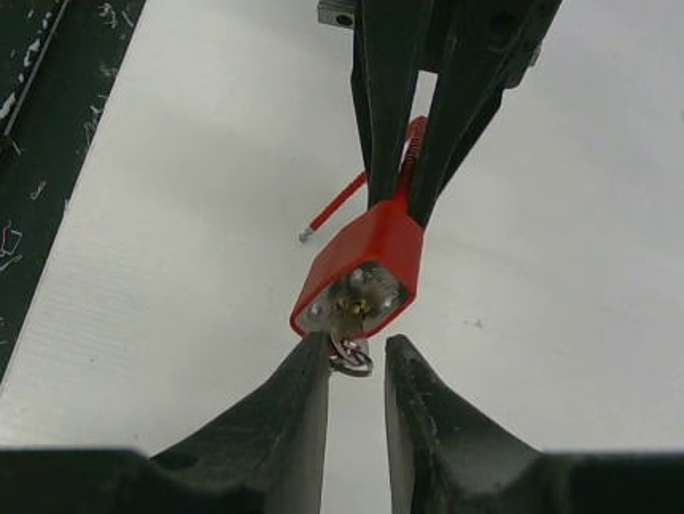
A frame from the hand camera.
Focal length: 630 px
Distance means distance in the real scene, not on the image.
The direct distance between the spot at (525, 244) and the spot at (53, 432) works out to 0.337 metres.
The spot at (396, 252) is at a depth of 0.156 metres.
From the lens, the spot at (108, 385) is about 0.316 metres away.
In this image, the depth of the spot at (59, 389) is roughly 0.306 metres.
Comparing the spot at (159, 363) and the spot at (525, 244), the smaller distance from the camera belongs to the spot at (159, 363).
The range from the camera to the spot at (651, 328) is 0.495 metres.
